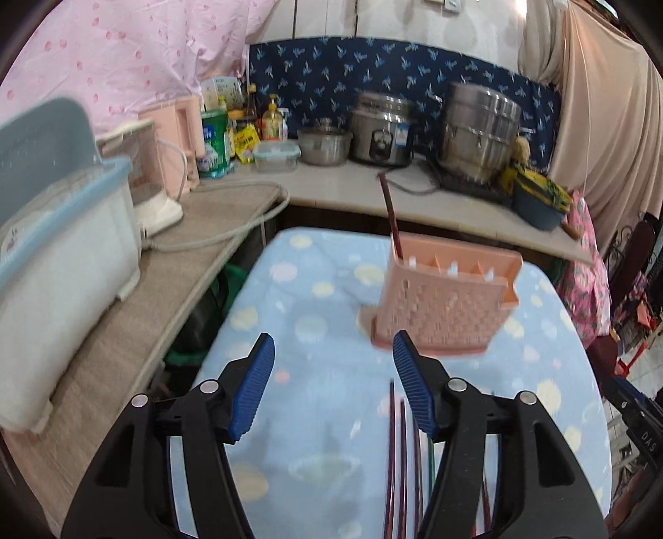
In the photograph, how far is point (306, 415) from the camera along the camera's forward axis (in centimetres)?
25.7

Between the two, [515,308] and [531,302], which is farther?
[531,302]

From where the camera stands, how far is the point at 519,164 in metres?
0.716

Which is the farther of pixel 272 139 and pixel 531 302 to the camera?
pixel 272 139

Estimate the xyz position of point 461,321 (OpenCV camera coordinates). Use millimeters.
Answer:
(158, 64, 279)

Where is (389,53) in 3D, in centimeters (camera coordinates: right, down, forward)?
(22.9, -87.0, 73.6)

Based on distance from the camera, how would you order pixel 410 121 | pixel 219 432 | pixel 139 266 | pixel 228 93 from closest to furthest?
pixel 219 432, pixel 139 266, pixel 410 121, pixel 228 93

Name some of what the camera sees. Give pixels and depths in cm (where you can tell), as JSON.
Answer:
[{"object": "blender", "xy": [153, 183], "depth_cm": 45.9}, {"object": "green tin", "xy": [216, 141], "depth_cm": 61.6}, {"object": "blue dotted tablecloth", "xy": [315, 315], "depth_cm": 37.5}, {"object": "white bin", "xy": [58, 232]}, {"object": "pink perforated utensil holder", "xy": [446, 301], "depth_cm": 26.3}]

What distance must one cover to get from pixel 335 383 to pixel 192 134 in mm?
571

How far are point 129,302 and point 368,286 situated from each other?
0.384m

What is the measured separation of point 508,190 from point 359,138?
57.5cm

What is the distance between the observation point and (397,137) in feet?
2.433

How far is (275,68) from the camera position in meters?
0.850

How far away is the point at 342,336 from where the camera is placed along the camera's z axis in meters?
0.349

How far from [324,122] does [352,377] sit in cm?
76.5

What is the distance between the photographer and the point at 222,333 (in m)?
0.337

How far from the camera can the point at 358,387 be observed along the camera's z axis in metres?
0.289

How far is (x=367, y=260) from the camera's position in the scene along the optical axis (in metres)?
0.485
